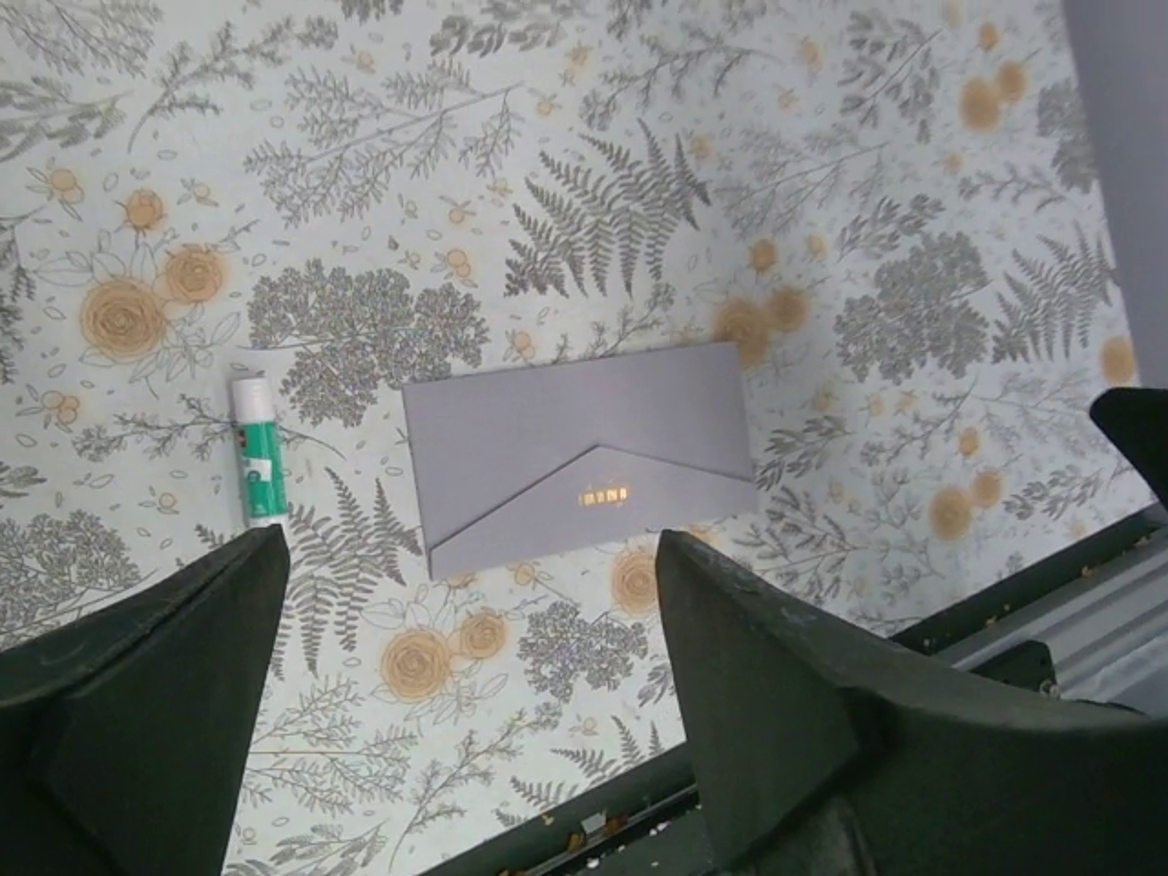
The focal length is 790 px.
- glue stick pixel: (258, 473)
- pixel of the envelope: (579, 448)
